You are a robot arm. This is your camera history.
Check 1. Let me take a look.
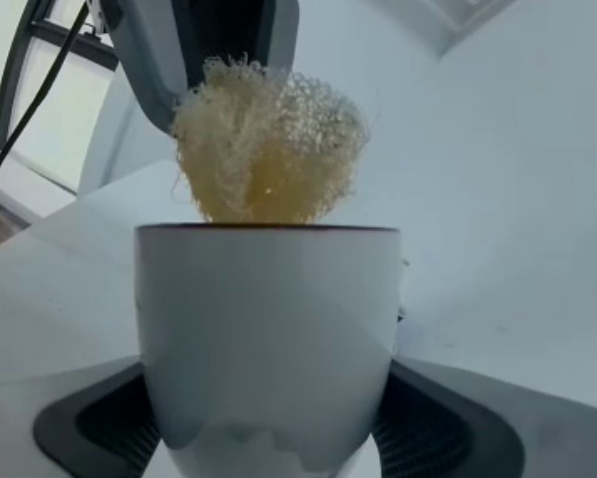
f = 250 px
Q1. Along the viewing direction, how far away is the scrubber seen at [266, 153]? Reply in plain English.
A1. The scrubber seen at [266, 153] lies at roughly 6.6 centimetres from the camera.

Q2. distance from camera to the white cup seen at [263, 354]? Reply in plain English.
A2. Relative to the camera, the white cup seen at [263, 354] sits at a depth of 4.5 centimetres.

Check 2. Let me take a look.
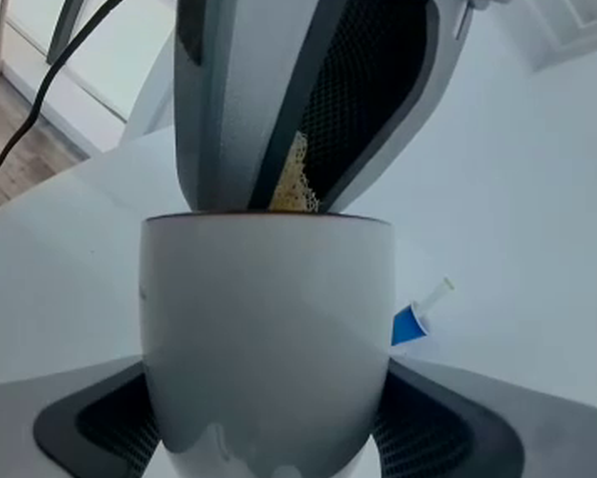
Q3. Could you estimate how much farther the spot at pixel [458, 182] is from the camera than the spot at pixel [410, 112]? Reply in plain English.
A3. The spot at pixel [458, 182] is more remote from the camera than the spot at pixel [410, 112] by 62.6 centimetres.

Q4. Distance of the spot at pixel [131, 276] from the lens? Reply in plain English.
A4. The camera is separated from the spot at pixel [131, 276] by 18.9 centimetres.

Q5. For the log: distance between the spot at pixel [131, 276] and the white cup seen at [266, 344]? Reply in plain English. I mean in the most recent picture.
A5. A string stretched from the spot at pixel [131, 276] to the white cup seen at [266, 344] would measure 20.3 centimetres.

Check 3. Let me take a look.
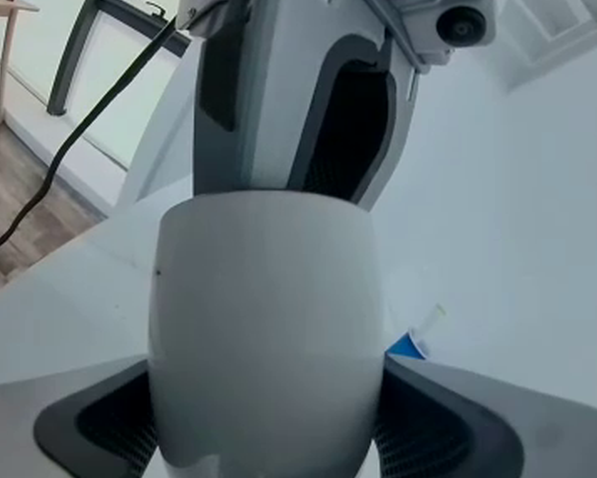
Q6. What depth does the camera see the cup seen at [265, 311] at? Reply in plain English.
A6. From the lens, the cup seen at [265, 311] is about 6.3 centimetres away.

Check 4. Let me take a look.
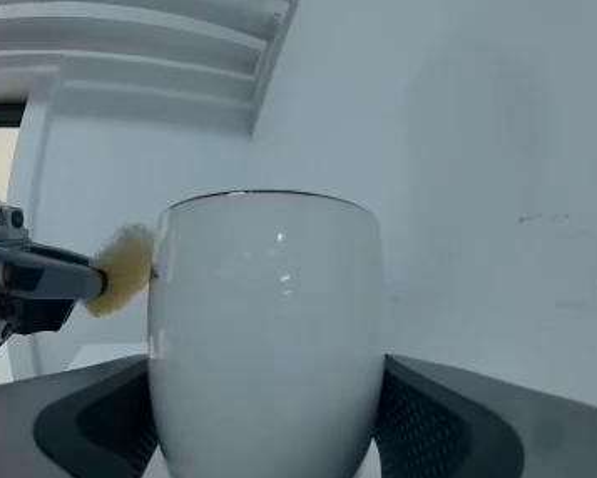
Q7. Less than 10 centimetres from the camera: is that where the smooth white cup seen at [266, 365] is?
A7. yes

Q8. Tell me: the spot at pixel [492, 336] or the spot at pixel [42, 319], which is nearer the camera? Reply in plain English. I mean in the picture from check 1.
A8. Between the spot at pixel [492, 336] and the spot at pixel [42, 319], the lens is nearest to the spot at pixel [42, 319].

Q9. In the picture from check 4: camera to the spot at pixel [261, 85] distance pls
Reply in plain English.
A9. The spot at pixel [261, 85] lies at roughly 109.3 centimetres from the camera.

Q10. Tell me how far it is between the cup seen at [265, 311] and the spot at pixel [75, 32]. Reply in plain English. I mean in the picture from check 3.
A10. The Euclidean distance from the cup seen at [265, 311] to the spot at pixel [75, 32] measures 199.3 centimetres.

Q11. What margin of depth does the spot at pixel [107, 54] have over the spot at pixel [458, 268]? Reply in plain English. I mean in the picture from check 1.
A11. The spot at pixel [107, 54] is farther from the camera than the spot at pixel [458, 268] by 43.2 centimetres.

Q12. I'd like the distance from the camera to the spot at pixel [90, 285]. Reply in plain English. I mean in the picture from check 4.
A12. Relative to the camera, the spot at pixel [90, 285] sits at a depth of 16.3 centimetres.

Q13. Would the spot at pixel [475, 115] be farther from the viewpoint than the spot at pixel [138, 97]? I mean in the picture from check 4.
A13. no

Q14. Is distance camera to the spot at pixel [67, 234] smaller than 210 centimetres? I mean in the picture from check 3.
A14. yes

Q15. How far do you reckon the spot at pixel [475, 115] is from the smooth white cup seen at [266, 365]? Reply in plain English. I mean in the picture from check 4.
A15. Measured in 3D, the distance from the spot at pixel [475, 115] to the smooth white cup seen at [266, 365] is 44.5 centimetres.

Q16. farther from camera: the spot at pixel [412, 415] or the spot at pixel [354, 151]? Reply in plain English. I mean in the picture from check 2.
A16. Between the spot at pixel [412, 415] and the spot at pixel [354, 151], the greater distance from the camera belongs to the spot at pixel [354, 151].

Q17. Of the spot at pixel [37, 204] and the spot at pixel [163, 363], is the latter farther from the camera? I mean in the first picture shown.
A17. no

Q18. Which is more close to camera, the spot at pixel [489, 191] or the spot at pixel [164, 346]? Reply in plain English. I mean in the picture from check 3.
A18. Of the spot at pixel [164, 346] and the spot at pixel [489, 191], the one nearer the lens is the spot at pixel [164, 346].

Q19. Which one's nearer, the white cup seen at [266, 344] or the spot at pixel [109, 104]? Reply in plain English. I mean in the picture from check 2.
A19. Measured from the camera, the closer of the white cup seen at [266, 344] and the spot at pixel [109, 104] is the white cup seen at [266, 344].

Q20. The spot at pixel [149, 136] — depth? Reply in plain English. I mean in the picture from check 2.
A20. The spot at pixel [149, 136] lies at roughly 31.5 centimetres from the camera.

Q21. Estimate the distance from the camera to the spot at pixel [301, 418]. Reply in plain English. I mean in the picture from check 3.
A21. From where the picture was taken, the spot at pixel [301, 418] is about 6.4 centimetres away.

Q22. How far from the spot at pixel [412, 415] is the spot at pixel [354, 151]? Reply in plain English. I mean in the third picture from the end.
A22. Measured point to point, the spot at pixel [354, 151] and the spot at pixel [412, 415] are 7.8 centimetres apart.

